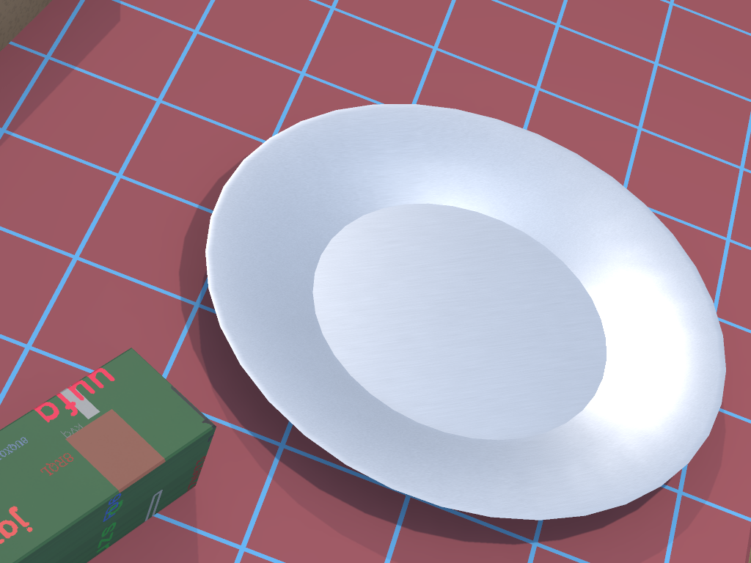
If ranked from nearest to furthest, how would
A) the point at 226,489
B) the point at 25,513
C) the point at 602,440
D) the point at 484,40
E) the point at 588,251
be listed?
the point at 25,513, the point at 226,489, the point at 602,440, the point at 588,251, the point at 484,40

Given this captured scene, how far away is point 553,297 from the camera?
86.2 centimetres

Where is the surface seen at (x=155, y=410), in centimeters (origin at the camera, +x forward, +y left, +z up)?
(72.1, 7.8, -4.5)

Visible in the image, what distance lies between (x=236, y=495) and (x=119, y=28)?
253 mm

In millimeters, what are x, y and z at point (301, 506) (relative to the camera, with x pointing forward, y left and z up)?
(758, 28, -84)

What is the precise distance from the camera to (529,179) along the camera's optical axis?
89.5 cm

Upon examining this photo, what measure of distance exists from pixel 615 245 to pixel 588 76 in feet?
0.403

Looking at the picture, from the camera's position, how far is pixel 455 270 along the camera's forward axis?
0.857 m

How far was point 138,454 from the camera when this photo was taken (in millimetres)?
706

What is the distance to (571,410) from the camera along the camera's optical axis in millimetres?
822

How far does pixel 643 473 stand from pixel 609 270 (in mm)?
114

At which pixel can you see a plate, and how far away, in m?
[466,311], 0.842 m

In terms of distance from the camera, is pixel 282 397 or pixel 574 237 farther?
pixel 574 237

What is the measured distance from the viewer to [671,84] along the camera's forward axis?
0.987 m

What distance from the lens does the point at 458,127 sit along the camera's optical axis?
2.951 feet

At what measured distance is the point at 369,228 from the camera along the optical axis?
0.860 m

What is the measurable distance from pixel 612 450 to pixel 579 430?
0.017m

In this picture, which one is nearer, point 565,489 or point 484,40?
point 565,489
